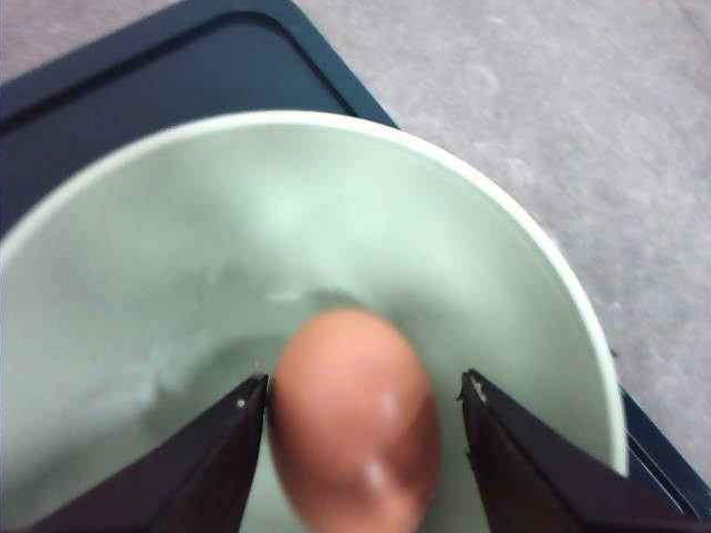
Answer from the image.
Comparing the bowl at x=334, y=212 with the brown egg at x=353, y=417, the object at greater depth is the bowl.
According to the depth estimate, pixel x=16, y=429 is 10.2 centimetres from the camera.
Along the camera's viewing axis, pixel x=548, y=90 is 20.8 centimetres out.
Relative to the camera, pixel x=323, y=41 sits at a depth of 19.0 centimetres.
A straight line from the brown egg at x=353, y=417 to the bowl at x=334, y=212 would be 5.8 centimetres long.
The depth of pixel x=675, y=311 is 18.7 centimetres.
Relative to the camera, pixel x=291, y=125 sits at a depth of 11.8 centimetres.
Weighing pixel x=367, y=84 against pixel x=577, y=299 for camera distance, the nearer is pixel x=577, y=299.
